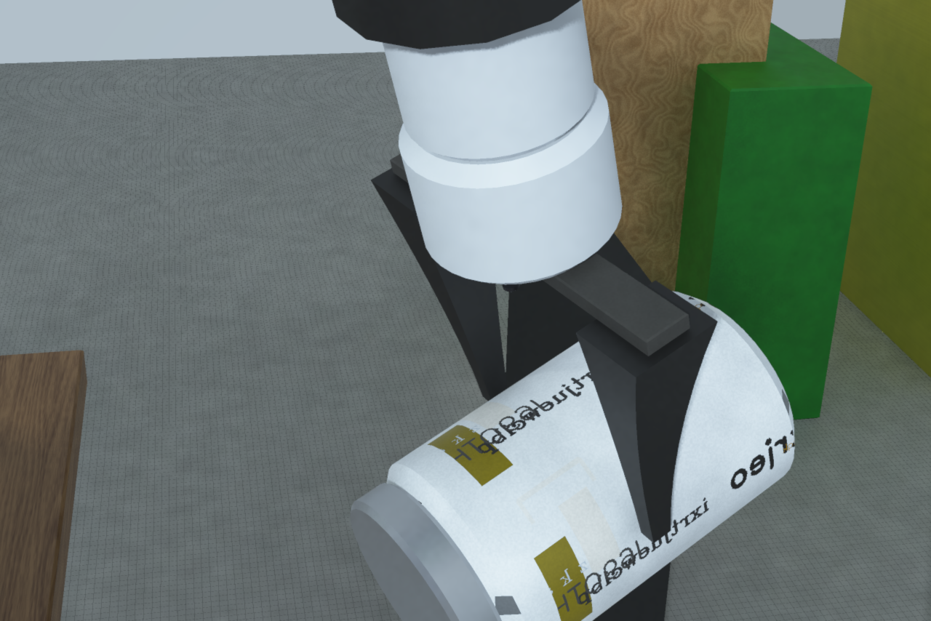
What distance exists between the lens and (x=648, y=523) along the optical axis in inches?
16.85

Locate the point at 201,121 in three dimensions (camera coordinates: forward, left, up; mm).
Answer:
(4387, 866, 618)

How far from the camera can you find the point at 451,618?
41.9 centimetres

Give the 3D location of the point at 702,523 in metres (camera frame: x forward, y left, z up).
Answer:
(0.461, -0.081, -0.073)

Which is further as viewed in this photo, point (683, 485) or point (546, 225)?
point (683, 485)

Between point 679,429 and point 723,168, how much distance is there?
2112 millimetres

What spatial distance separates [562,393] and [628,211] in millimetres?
2221

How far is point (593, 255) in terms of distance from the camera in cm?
38.6

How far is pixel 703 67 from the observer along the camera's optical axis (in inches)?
99.00

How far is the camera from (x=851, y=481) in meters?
2.540

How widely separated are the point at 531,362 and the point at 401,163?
172.6 cm

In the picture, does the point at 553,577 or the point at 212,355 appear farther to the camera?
the point at 212,355

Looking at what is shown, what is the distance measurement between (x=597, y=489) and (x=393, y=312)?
8.930 feet

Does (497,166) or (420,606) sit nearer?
(497,166)

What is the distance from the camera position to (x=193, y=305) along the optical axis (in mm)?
3156

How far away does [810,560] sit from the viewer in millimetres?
2313

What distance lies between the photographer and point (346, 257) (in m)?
3.430
